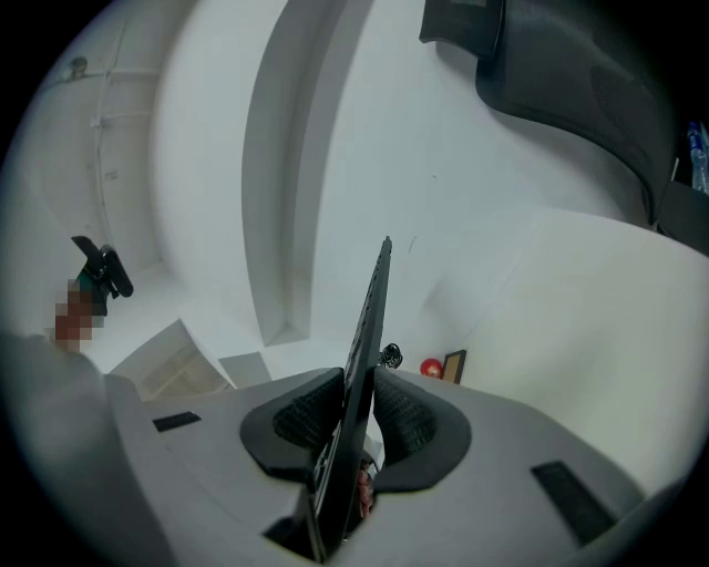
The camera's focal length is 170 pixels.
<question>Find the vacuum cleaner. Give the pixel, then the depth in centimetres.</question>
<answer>No vacuum cleaner in view, so I can't say.</answer>
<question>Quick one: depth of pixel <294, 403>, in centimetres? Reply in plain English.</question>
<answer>Pixel <294, 403> sits about 5.9 centimetres away.</answer>
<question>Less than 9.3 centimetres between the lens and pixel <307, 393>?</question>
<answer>yes</answer>
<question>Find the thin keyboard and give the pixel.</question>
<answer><360, 382></answer>
